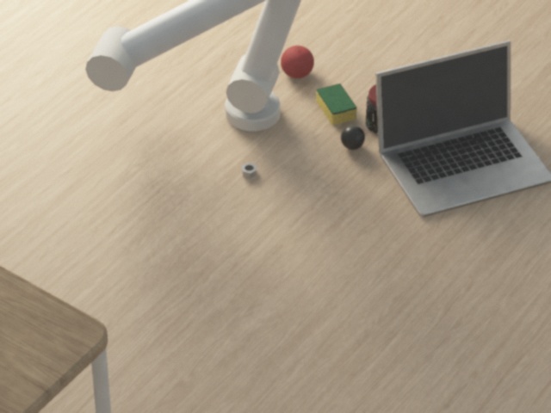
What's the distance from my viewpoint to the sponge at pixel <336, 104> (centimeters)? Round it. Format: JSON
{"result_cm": 414}

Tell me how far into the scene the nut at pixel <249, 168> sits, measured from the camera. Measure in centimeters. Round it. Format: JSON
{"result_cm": 402}

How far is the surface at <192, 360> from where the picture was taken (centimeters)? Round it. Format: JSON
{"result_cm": 360}

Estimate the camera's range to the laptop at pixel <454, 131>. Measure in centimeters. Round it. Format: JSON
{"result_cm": 410}

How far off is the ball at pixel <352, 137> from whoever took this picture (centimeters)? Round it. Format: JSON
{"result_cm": 404}

